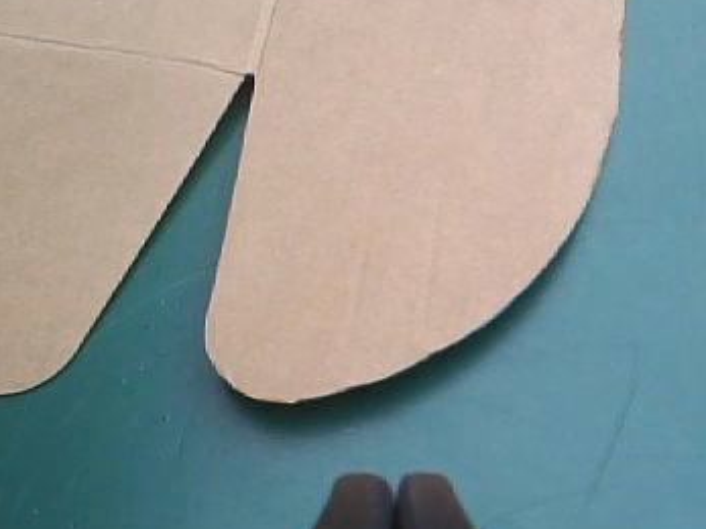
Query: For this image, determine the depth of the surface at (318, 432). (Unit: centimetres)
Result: 22.7cm.
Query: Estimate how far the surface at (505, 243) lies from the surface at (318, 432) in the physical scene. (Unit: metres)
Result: 0.064m.
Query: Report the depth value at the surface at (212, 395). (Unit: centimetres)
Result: 23.1cm.
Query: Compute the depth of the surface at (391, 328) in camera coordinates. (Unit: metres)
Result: 0.234m.
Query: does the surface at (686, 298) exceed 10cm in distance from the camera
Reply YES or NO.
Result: YES.
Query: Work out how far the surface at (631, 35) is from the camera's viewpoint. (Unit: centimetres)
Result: 26.8cm.
